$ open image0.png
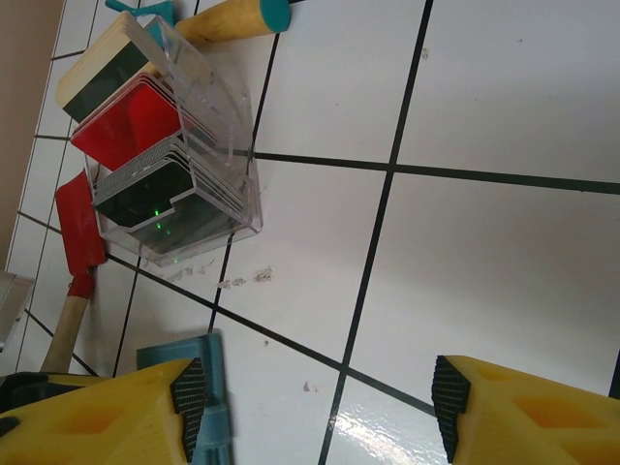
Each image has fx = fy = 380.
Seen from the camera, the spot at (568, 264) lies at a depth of 137 millimetres.
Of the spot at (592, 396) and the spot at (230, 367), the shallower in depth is the spot at (592, 396).
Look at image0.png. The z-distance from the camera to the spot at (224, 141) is 227 millimetres.
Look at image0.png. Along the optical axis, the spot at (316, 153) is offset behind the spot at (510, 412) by 149 millimetres.
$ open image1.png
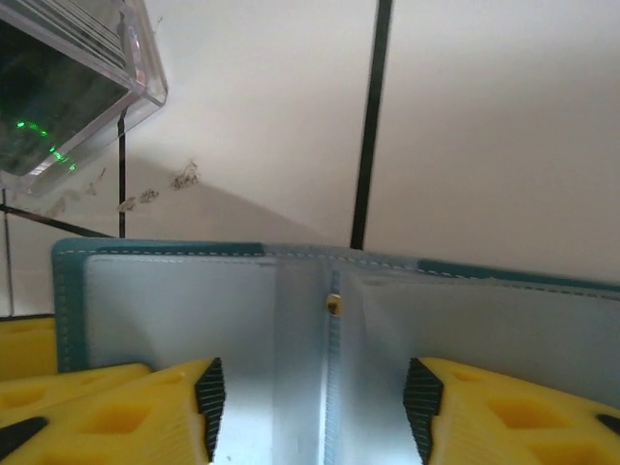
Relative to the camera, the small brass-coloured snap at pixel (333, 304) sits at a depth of 101 millimetres.
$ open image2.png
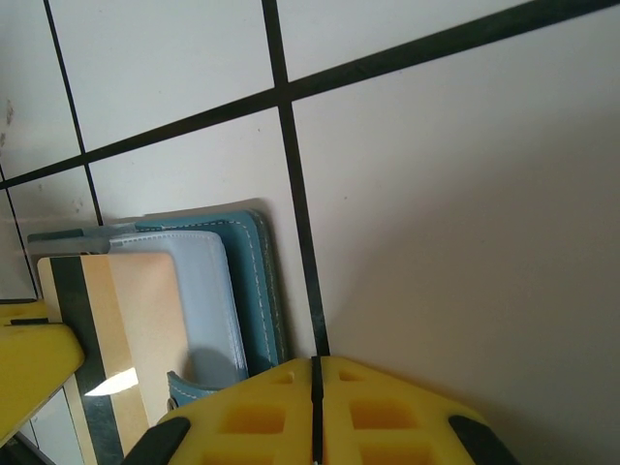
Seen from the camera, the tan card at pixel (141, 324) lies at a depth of 122 millimetres.
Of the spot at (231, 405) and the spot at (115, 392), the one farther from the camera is the spot at (115, 392).
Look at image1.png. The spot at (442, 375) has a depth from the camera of 77 millimetres.
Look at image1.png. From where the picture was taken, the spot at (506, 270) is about 83 millimetres away.
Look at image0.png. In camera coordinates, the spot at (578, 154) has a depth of 140 millimetres.
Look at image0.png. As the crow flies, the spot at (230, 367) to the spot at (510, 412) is 193 millimetres.
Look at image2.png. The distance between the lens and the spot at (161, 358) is 119 millimetres.
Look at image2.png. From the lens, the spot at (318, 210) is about 82 millimetres away.
